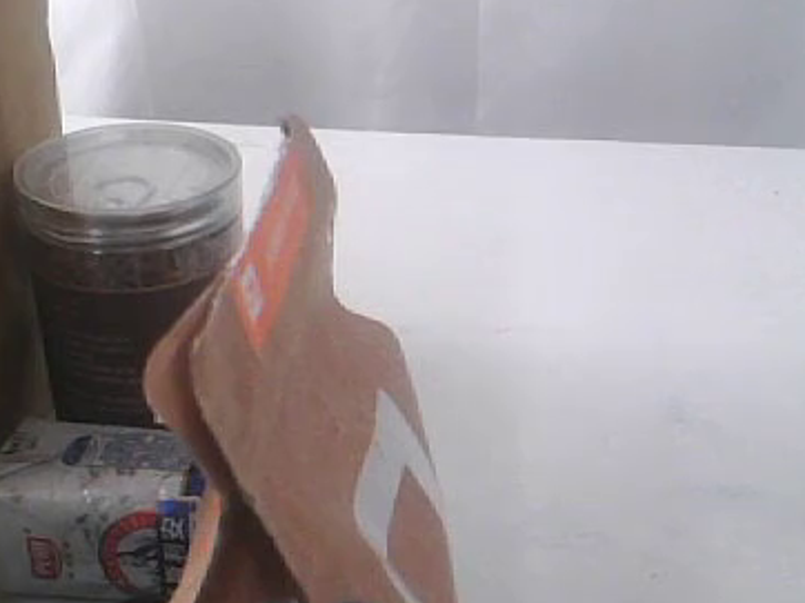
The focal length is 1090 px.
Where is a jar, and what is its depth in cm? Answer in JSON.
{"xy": [127, 210], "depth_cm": 34.5}
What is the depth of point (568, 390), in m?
0.485
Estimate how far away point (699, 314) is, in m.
0.542
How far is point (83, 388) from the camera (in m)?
0.380
